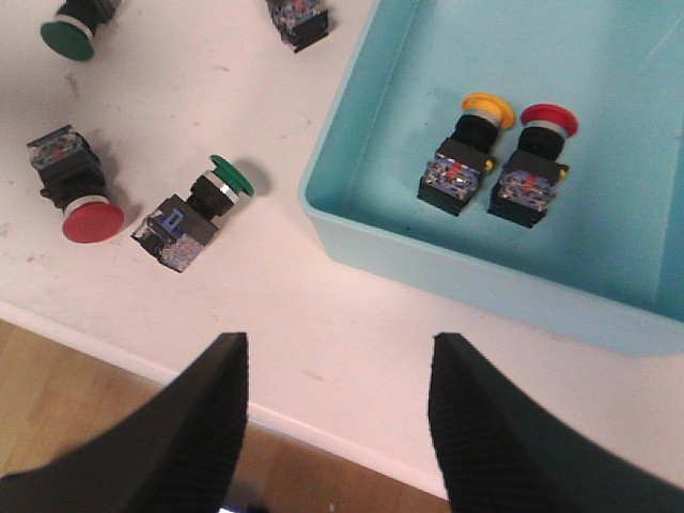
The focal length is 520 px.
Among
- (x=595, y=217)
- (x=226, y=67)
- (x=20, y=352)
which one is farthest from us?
(x=20, y=352)

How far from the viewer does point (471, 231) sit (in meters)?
0.367

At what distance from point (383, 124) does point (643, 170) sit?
189 millimetres

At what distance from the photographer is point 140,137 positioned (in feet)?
1.296

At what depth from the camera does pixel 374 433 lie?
1.075 feet

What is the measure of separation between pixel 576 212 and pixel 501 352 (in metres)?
0.114

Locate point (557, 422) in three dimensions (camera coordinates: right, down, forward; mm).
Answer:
(33, 27, 80)

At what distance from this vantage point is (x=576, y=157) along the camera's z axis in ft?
1.260

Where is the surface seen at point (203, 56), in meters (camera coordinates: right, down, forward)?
(-0.106, -0.148, 0.417)

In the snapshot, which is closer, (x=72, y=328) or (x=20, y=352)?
(x=72, y=328)

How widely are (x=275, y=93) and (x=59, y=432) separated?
0.940m

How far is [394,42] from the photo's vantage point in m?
0.383

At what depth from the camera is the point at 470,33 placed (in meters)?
0.418

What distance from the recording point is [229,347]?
0.338 ft

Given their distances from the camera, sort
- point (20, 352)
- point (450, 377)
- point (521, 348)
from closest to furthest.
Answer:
point (450, 377) < point (521, 348) < point (20, 352)

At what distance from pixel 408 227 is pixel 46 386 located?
0.991 metres

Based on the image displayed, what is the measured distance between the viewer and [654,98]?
1.305 feet

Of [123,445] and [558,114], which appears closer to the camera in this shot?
[123,445]

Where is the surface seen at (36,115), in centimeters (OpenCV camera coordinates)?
(-22.8, -9.7, 40.2)

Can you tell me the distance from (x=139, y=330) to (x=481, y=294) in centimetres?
22.0

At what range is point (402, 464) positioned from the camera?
32.2 centimetres

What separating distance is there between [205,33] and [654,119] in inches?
13.76
